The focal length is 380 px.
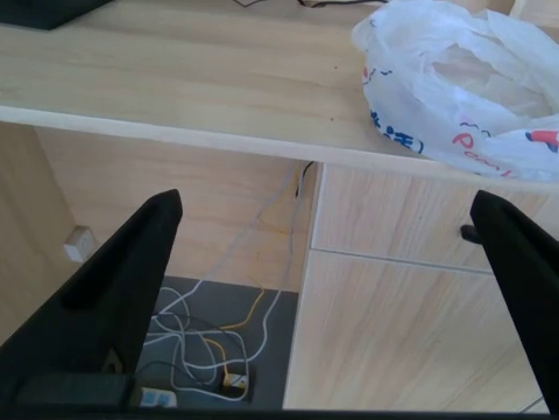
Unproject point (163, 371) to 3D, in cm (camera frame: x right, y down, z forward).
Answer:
(-35.1, 49.6, 119.1)

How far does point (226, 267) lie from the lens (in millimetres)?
1332

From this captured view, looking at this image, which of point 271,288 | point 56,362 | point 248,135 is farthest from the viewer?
point 271,288

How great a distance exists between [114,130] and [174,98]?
2.88 inches

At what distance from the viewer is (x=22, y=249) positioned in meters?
1.077

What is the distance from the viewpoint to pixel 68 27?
570mm

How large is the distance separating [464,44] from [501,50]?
0.048 meters

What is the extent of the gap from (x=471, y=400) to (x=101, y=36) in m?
0.878

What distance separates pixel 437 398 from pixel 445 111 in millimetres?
622

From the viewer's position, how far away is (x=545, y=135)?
30.0cm

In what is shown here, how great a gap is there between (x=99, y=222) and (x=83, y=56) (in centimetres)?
85.4

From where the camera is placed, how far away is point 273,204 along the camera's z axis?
1092 mm

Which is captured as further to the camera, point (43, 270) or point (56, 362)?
point (43, 270)

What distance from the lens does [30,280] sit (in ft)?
3.716

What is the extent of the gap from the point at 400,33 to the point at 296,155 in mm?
243

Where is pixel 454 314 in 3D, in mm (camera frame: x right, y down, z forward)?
(250, 148, 526)

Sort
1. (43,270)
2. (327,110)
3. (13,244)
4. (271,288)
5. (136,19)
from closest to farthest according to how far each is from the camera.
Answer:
1. (327,110)
2. (136,19)
3. (13,244)
4. (43,270)
5. (271,288)

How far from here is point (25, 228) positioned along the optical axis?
1.070 meters

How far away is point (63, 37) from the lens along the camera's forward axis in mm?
541

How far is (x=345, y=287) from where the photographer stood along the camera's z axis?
1.703ft

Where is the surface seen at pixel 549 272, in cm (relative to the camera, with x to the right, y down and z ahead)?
(6.7, 1.6, 9.1)

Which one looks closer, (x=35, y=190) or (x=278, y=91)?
(x=278, y=91)
